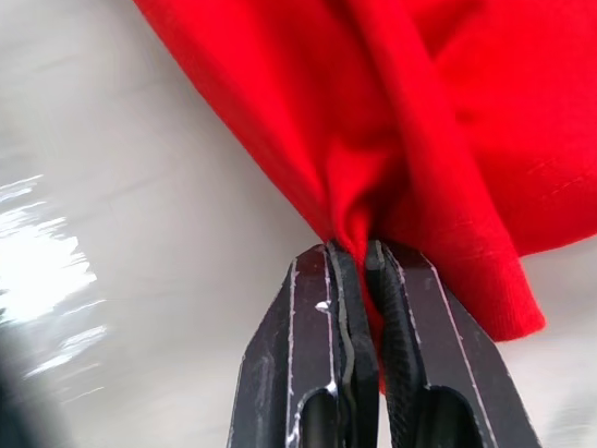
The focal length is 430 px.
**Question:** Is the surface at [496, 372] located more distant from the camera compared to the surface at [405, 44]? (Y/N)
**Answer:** N

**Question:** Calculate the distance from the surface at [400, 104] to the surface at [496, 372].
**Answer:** approx. 52 millimetres

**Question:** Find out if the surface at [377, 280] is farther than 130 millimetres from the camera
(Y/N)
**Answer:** N

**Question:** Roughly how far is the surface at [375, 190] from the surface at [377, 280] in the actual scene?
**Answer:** approx. 19 millimetres

